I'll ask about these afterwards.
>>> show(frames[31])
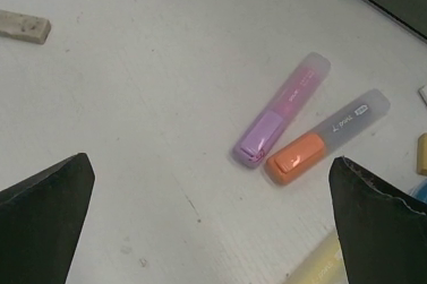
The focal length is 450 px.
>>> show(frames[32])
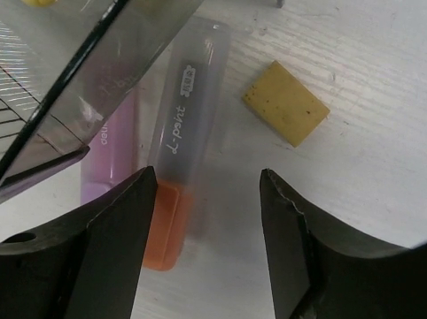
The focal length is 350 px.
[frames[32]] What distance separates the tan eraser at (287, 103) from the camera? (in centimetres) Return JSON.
{"value_cm": 14.6}
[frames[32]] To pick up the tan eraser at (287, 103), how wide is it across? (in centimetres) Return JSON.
{"value_cm": 2.2}
